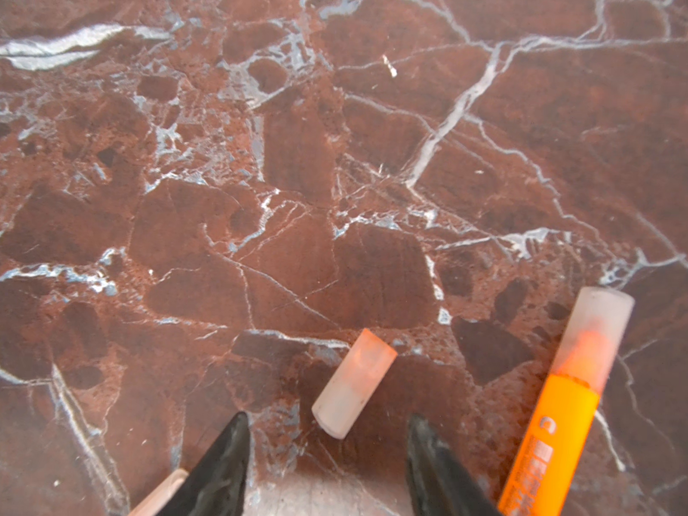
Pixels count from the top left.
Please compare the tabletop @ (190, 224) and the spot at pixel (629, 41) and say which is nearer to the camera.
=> The tabletop @ (190, 224)
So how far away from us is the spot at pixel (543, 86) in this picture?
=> Roughly 14.3 cm
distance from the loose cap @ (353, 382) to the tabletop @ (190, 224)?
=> Roughly 9.5 cm
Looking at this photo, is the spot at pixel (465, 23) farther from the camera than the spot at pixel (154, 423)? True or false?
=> True
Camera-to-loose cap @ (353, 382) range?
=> Roughly 10.6 cm
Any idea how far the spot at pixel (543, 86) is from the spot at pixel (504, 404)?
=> Roughly 13.5 cm
